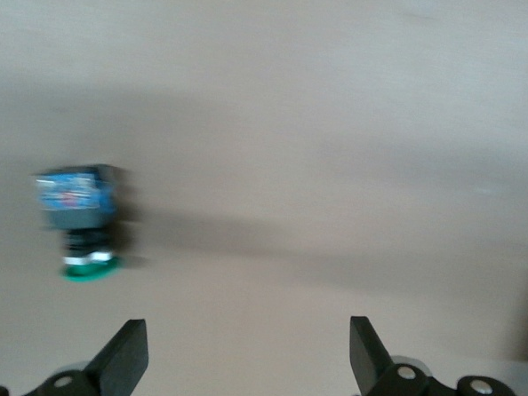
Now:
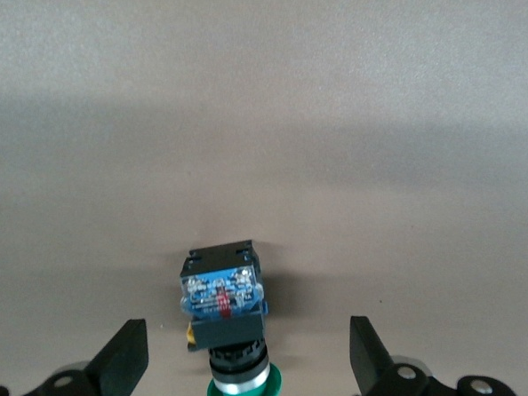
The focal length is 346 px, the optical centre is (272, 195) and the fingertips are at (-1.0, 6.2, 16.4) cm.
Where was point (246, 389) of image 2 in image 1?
[86, 262]
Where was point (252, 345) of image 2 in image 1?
[94, 233]
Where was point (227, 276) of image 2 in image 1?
[71, 178]
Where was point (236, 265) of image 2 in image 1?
[80, 172]
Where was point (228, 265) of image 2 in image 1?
[73, 171]
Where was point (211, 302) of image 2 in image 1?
[59, 196]
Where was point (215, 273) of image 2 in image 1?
[63, 175]
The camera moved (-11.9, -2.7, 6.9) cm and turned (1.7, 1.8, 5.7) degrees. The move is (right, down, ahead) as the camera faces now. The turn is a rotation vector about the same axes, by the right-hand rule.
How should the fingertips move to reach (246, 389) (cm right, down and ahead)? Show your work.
In image 1: (86, 262)
Lens distortion: small
With the camera's turn undone = (86, 262) rotated by (-1.7, -1.8, -5.7) degrees = (79, 293)
Disparity in x = 79 - 246 = -167 px
Pixels from centre = 79 - 272 = -193 px
Depth = (focal length * move right - pixels from centre * move ahead) / disparity = (346 * (-11.9) - (-193) * 6.9) / (-167) = (-4117.4 - (-1331.7)) / (-167) = -2785.7 / (-167) = 16.7 cm
Right of the camera = (x - centre x) * depth / focal length = (246 - 272) * 16.7 / 346 = -1.3 cm
Down from the camera = (y - centre y) * depth / focal length = (389 - 195) * 16.7 / 346 = 9.4 cm
From the fingertips = (right, down, depth) - fingertips = (-1.3, 9.4, 16.7) - (-1.0, 6.2, 16.4) = (-0.3, 3.2, 0.3) cm
Between the fingers? no
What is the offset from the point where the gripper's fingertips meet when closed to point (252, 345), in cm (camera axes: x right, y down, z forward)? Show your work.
In image 1: (94, 233)
Lens distortion: small
With the camera's turn undone = (94, 233) rotated by (-1.7, -1.8, -5.7) degrees = (85, 263)
Disparity in x = 85 - 252 = -167 px
Pixels from centre = 85 - 272 = -187 px
Depth = (focal length * move right - pixels from centre * move ahead) / disparity = (346 * (-11.9) - (-187) * 6.9) / (-167) = (-4117.4 - (-1290.3)) / (-167) = -2827.1 / (-167) = 16.9 cm
Right of the camera = (x - centre x) * depth / focal length = (252 - 272) * 16.9 / 346 = -1.0 cm
Down from the camera = (y - centre y) * depth / focal length = (345 - 195) * 16.9 / 346 = 7.3 cm
From the fingertips = (right, down, depth) - fingertips = (-1.0, 7.3, 16.9) - (-1.0, 6.2, 16.4) = (0.0, 1.1, 0.5) cm
Between the fingers? maybe
